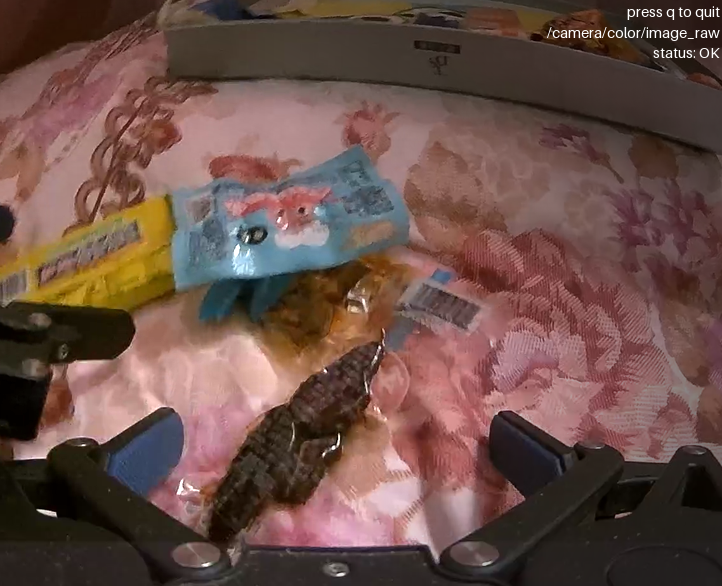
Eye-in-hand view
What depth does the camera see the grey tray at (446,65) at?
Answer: 0.222 m
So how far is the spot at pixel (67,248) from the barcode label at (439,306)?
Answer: 0.161 m
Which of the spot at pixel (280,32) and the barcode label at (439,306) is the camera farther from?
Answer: the spot at pixel (280,32)
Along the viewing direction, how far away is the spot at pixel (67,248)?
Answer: 0.180 m
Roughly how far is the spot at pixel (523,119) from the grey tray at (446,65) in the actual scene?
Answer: 0.048 m
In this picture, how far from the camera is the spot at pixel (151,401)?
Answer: 0.146 m
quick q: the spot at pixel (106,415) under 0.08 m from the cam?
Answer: no
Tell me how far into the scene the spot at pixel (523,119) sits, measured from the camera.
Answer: 0.222 m
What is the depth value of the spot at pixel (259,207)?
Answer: 0.176 m
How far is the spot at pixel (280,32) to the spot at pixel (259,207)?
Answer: 0.122 m
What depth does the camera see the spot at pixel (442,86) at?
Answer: 0.232 m
